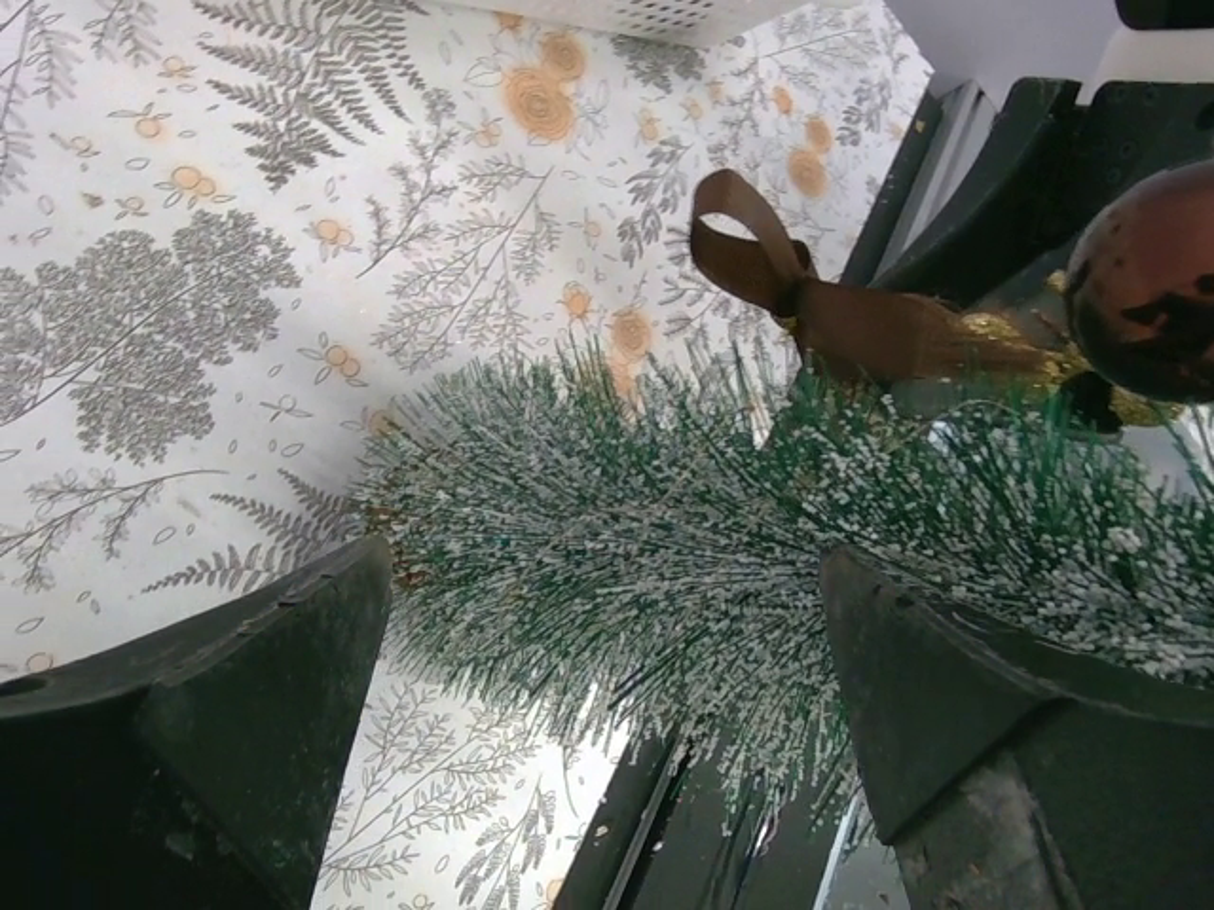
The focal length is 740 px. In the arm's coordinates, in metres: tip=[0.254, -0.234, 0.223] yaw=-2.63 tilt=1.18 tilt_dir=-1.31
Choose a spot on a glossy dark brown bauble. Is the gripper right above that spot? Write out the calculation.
Glossy dark brown bauble: at (1140, 275)
Going straight down, the gripper lands at: (351, 602)
Offset right in the picture: about 0.090 m
Offset up in the picture: about 0.058 m
Picture right, in the arm's axes = (cos(yaw), sin(yaw)) = (cos(-2.63), sin(-2.63)) = (-0.872, -0.490)
Picture up, in the arm's axes = (-sin(yaw), cos(yaw)) = (0.490, -0.872)
Move = offset right * picture right + offset up * picture up = 0.090 * (-0.872, -0.490) + 0.058 * (0.490, -0.872) = (-0.050, -0.095) m
Target = tip + move = (0.254, -0.234) + (-0.050, -0.095) = (0.204, -0.329) m
Length of the move = sqrt((-0.050)^2 + (-0.095)^2) = 0.107 m
Lined up (within 0.02 m)? 0.107 >= 0.02, so no
